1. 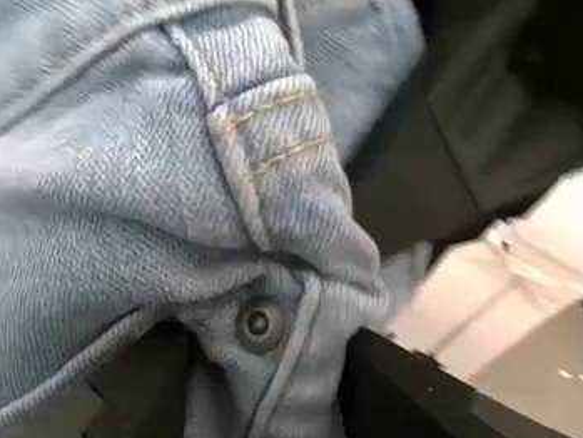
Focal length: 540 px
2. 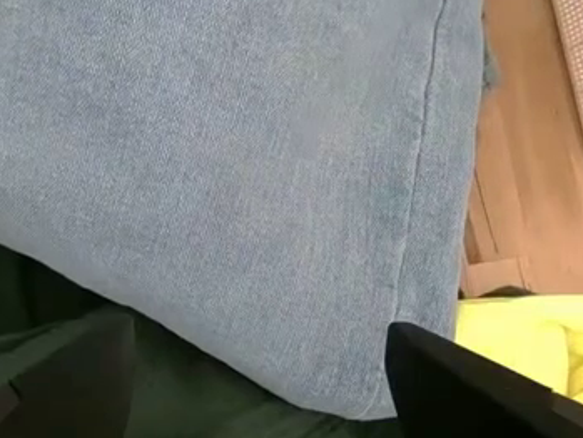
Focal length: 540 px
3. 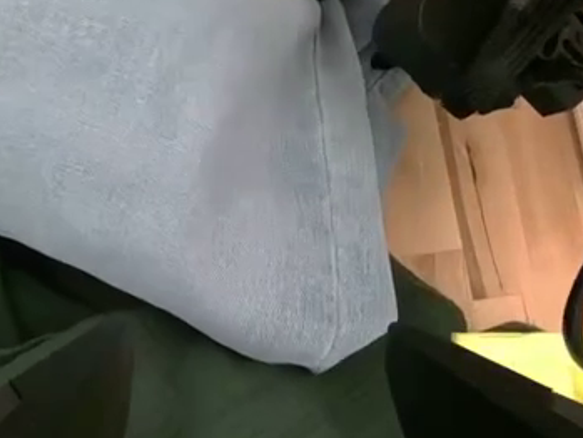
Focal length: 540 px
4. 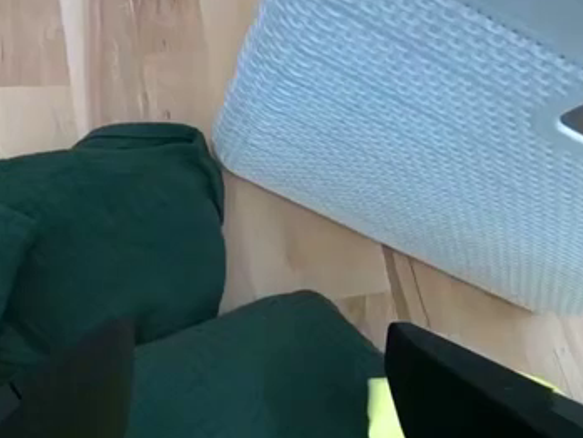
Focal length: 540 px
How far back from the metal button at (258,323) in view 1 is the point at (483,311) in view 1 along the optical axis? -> approximately 179.3 centimetres
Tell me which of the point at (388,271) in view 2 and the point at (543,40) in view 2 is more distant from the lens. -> the point at (543,40) in view 2
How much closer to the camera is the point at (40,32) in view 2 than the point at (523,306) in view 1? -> 166.8 centimetres
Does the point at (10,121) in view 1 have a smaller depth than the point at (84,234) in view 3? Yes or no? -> yes
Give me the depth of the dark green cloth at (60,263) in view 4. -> approximately 26.2 centimetres
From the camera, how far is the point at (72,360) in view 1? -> approximately 9.1 centimetres
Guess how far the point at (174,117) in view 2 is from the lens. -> approximately 16.1 centimetres
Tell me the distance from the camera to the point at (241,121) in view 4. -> approximately 27.0 centimetres
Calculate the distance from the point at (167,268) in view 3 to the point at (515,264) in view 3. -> approximately 25.2 centimetres
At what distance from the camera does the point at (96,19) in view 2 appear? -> approximately 15.5 centimetres
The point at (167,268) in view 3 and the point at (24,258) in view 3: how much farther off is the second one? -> approximately 5.3 centimetres
